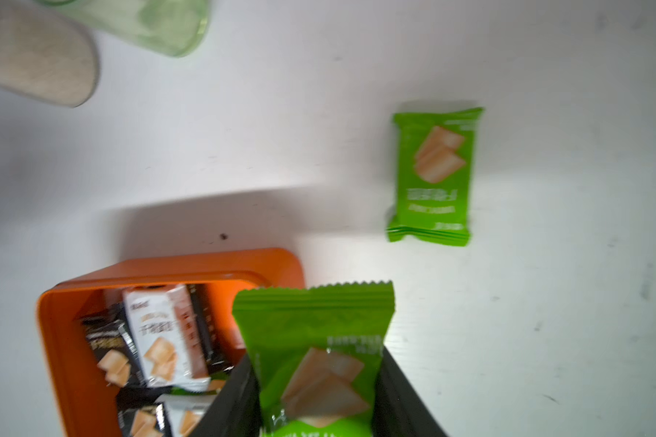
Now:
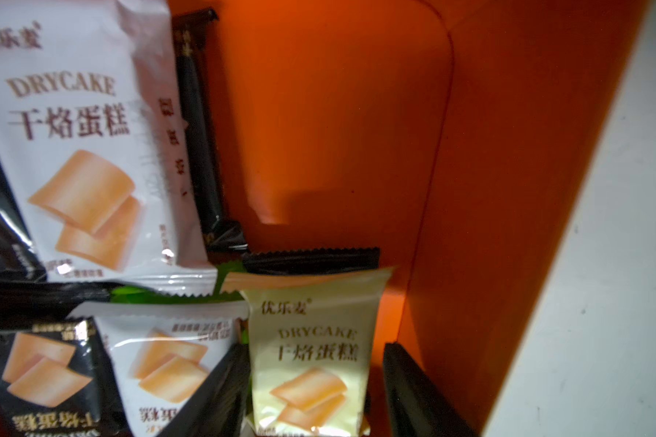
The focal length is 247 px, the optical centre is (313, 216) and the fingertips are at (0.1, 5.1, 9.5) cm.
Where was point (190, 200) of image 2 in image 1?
[198, 348]
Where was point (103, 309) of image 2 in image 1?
[168, 398]
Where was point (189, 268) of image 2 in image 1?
[197, 378]
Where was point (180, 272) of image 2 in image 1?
[194, 380]
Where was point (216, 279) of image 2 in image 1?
[209, 382]
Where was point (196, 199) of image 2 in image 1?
[201, 346]
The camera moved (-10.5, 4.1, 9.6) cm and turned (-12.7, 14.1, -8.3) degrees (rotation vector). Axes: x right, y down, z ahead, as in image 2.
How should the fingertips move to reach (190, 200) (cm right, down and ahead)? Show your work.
Match in image 1: (198, 348)
Lens distortion: small
Without the rotation = (198, 348) rotated by (12.7, -14.1, 8.3) degrees = (111, 276)
Disparity in x = 111 - 190 = -79 px
Pixels from centre = 111 - 313 = -202 px
Depth = (focal length * move right - pixels from centre * move ahead) / disparity = (247 * (-10.5) - (-202) * 9.6) / (-79) = (-2593.5 - (-1939.2)) / (-79) = -654.3 / (-79) = 8.3 cm
Right of the camera = (x - centre x) * depth / focal length = (190 - 313) * 8.3 / 247 = -4.1 cm
Down from the camera = (y - centre y) * depth / focal length = (200 - 216) * 8.3 / 247 = -0.5 cm
Offset = (right, down, depth) - fingertips = (-4.1, -0.5, 8.3) - (0.1, 5.1, 9.5) = (-4.2, -5.6, -1.2) cm
Would closing now pinch that exact spot? no
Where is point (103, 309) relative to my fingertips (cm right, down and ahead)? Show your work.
Match in image 1: (168, 398)
Lens distortion: small, but non-square pixels can throw off triangulation
Estimated depth: about 8.2 cm
Right of the camera: about -7.0 cm
Down from the camera: about 2.9 cm
Offset = (right, down, depth) - fingertips = (-7.0, 2.9, 8.2) - (0.1, 5.1, 9.5) = (-7.1, -2.2, -1.3) cm
Would closing now pinch that exact spot? no
